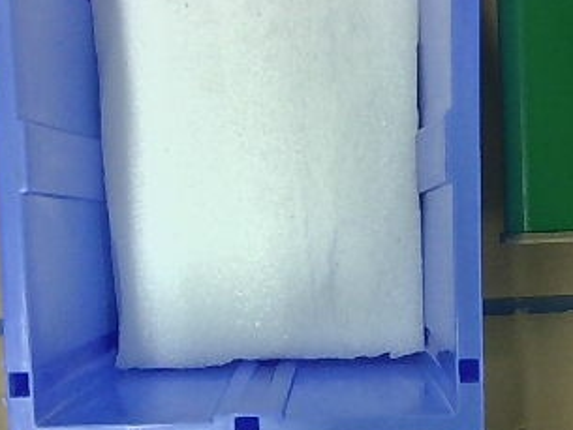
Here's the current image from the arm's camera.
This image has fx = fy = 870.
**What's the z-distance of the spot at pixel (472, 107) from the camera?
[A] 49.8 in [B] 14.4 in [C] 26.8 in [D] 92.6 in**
B

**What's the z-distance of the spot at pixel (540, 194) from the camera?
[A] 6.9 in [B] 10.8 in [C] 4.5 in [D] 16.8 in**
D

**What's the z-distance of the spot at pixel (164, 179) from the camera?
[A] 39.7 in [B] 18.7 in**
B

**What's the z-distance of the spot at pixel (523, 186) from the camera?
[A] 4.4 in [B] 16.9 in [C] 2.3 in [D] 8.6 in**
B

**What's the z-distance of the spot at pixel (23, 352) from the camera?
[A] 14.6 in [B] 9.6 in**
A

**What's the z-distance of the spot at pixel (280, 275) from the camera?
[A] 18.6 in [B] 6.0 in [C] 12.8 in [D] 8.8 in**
A

